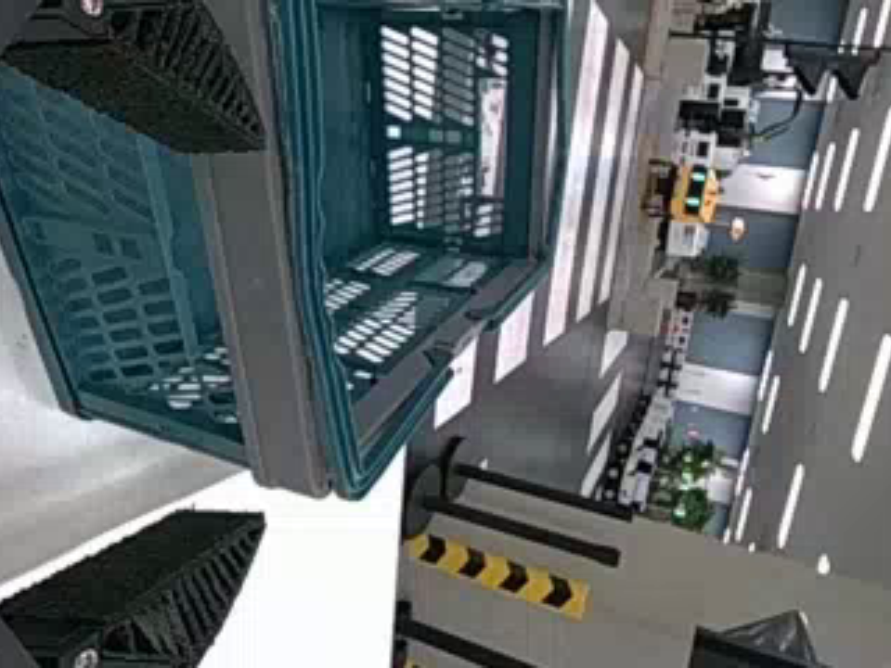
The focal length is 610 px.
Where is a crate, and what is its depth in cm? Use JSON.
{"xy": [382, 107], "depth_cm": 47.8}
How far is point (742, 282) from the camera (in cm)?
1304.7
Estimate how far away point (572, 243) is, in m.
4.38
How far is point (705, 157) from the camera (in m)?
8.40
